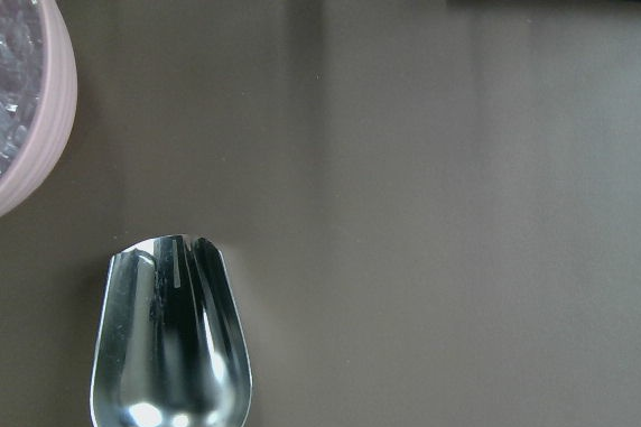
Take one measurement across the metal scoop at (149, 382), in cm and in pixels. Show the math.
True size: about 10.0 cm
Edge pixels: (92, 375), (250, 395)
Apparent size = sqrt((250 - 92)^2 + (395 - 375)^2) = 159 px
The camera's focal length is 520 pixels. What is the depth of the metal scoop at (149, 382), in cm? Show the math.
Distance from the camera = focal length * true size / apparent size = 520 * 10.0 / 159 = 32.7 cm
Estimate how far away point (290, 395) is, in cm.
36.7
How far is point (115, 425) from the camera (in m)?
0.32
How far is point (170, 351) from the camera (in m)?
0.34
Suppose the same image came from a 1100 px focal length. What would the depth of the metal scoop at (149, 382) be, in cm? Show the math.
Distance from the camera = focal length * true size / apparent size = 1100 * 10.0 / 159 = 69.2 cm
